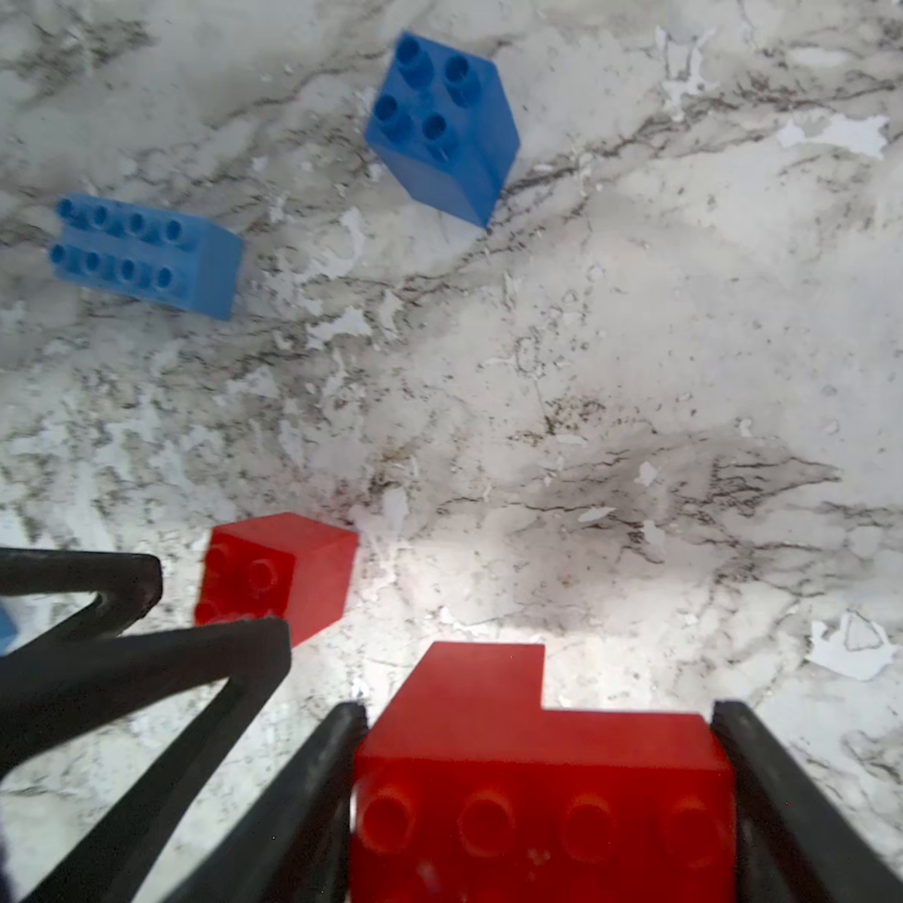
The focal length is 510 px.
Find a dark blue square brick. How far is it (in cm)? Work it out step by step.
Pixel: (440, 129)
Edges: (375, 103), (515, 155)
Size in the image = √((515 − 375)² + (155 − 103)²) = 149 px
Real size ≈ 4.7 cm
Depth = focal length × real size / size in the image = 510 × 4.7 / 149 = 16.1 cm
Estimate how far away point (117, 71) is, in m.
0.212
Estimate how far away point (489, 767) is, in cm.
6.8
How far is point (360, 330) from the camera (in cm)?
19.3
